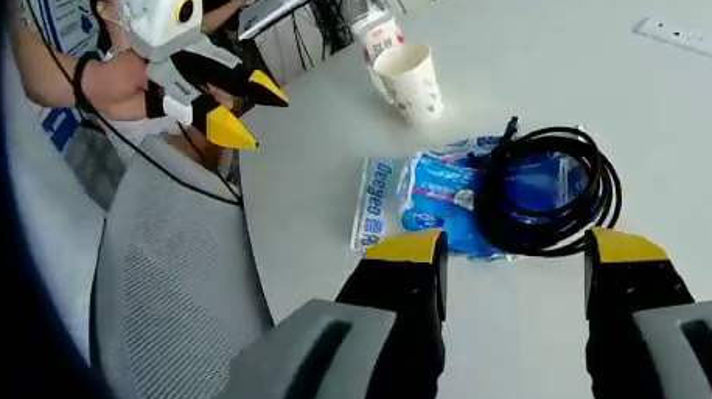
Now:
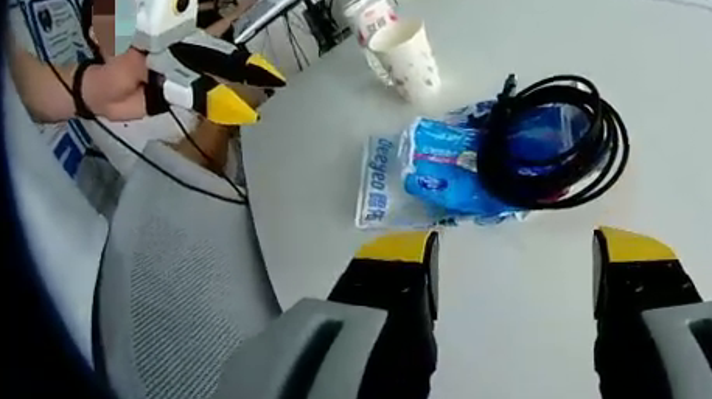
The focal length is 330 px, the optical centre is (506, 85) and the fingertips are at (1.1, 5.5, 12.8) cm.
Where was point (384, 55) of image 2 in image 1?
[389, 79]
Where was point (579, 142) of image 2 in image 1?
[574, 197]
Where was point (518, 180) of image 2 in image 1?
[513, 226]
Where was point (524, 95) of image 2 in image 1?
[525, 141]
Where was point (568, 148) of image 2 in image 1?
[563, 202]
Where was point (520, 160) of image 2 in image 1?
[516, 206]
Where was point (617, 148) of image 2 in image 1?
[610, 203]
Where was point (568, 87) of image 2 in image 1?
[568, 139]
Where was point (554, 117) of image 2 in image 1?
[552, 166]
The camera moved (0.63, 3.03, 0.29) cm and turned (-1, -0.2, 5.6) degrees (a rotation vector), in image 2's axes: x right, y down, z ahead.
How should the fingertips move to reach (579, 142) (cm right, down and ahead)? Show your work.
In image 1: (574, 197)
Lens distortion: too large to triangulate
Depth by eye ≈ 20.3 cm
Right of the camera = (x - centre x) · depth / focal length = (579 - 506) · 20.3 / 330 = 4.5 cm
Down from the camera = (y - centre y) · depth / focal length = (142 - 85) · 20.3 / 330 = 3.5 cm
From the fingertips = (right, down, depth) - fingertips = (4.5, 3.5, 20.3) - (1.1, 5.5, 12.8) = (3.4, -2.0, 7.5) cm
Would closing now pinch that exact spot? no
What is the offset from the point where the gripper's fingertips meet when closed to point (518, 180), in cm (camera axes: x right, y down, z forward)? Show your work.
In image 1: (513, 226)
Lens distortion: too large to triangulate
Depth by eye ≈ 21.5 cm
Right of the camera ≈ 0.8 cm
Down from the camera ≈ 6.4 cm
From the fingertips = (right, down, depth) - fingertips = (0.8, 6.4, 21.5) - (1.1, 5.5, 12.8) = (-0.3, 0.9, 8.7) cm
Would closing now pinch that exact spot? no
